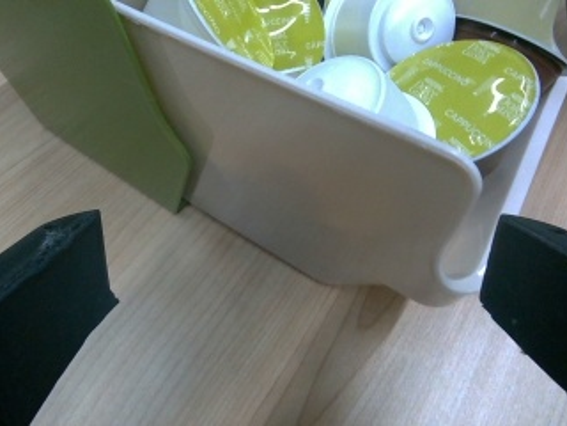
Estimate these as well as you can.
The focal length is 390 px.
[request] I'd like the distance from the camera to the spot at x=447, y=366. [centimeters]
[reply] 16.4cm
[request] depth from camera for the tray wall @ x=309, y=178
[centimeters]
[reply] 11.4cm
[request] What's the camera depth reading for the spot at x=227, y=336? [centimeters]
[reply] 17.0cm
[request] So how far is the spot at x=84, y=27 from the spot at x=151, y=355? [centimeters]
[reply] 13.1cm
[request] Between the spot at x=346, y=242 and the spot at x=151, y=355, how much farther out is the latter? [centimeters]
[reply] 3.2cm
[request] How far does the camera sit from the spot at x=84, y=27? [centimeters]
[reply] 11.1cm
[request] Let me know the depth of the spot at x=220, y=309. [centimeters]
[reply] 17.6cm
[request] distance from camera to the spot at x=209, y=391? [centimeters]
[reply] 15.9cm
